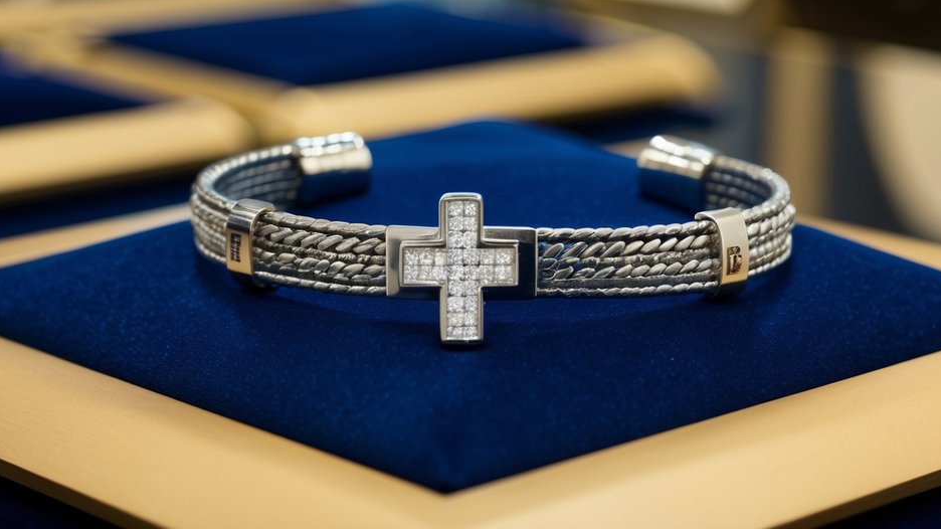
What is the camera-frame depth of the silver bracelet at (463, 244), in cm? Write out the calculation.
Edges: (193, 237), (790, 244)
True size across the line of sight ≈ 6.6 cm
Size in pixels = sqrt((790 - 193)^2 + (244 - 237)^2) = 597 px
Focal length ≈ 2720 px
Distance = focal length * true size / size in pixels = 2720 * 6.6 / 597 = 30.1 cm
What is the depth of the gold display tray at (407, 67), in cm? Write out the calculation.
Edges: (13, 41), (717, 81)
True size across the line of sight ≈ 13.2 cm
Size in pixels = sqrt((717 - 13)^2 + (81 - 41)^2) = 705 px
Distance = focal length * true size / size in pixels = 2720 * 13.2 / 705 = 50.9 cm
